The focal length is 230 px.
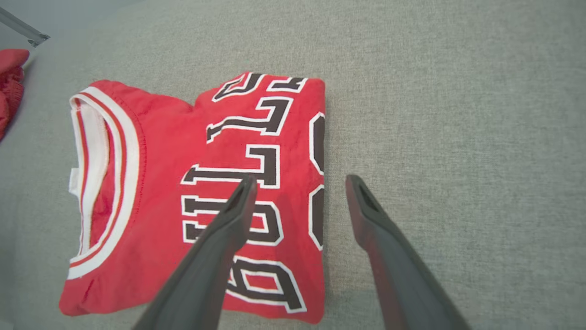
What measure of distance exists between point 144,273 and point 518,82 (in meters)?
0.309

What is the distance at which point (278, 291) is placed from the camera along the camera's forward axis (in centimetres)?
14.5

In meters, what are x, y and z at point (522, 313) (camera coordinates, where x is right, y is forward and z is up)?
(0.125, 0.113, -0.081)

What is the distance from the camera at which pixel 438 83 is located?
0.508 feet

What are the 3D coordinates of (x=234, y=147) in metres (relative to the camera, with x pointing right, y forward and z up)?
(-0.044, 0.173, 0.013)

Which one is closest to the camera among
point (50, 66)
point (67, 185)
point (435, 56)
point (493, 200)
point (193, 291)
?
point (193, 291)

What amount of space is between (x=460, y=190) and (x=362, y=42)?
131 mm

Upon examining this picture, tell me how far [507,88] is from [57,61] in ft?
1.853

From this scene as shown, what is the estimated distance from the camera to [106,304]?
0.184 m

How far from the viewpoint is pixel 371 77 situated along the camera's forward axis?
0.554 ft

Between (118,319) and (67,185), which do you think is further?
(67,185)

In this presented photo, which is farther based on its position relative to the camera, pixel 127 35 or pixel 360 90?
pixel 127 35

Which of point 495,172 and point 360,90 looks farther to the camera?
point 360,90

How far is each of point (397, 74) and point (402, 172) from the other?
74 mm

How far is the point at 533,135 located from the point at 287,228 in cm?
16.4

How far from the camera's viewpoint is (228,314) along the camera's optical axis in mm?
159

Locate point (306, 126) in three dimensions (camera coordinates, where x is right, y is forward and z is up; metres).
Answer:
(0.011, 0.161, 0.027)

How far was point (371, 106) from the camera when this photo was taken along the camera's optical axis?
0.163 meters

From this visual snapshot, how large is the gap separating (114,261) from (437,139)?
27.1cm

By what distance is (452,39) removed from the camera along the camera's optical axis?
0.162 meters

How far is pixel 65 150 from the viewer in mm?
261

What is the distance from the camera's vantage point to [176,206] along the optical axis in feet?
0.592

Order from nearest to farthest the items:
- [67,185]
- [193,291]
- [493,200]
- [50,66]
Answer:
1. [193,291]
2. [493,200]
3. [67,185]
4. [50,66]
